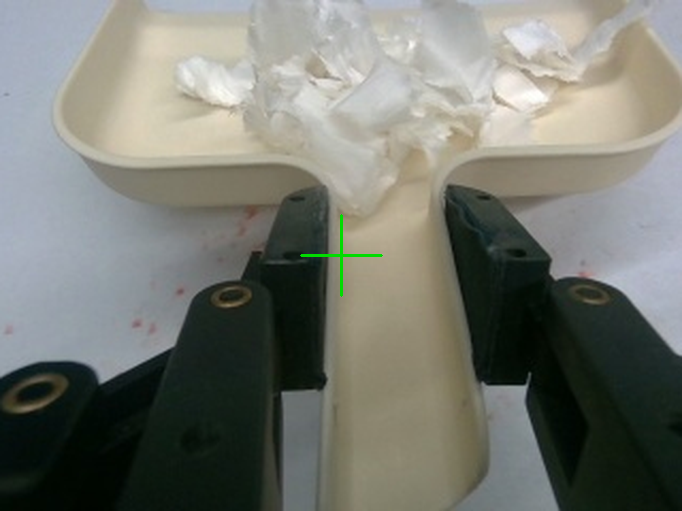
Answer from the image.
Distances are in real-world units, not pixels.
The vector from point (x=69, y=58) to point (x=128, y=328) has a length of 5 inches.
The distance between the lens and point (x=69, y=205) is 7 inches.
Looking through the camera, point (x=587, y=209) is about 6 inches away.
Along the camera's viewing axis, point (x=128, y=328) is 6 inches out.
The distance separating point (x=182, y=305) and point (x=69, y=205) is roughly 2 inches.
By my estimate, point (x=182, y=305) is 6 inches from the camera.
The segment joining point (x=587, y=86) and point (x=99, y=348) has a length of 7 inches.
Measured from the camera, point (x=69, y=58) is 7 inches away.
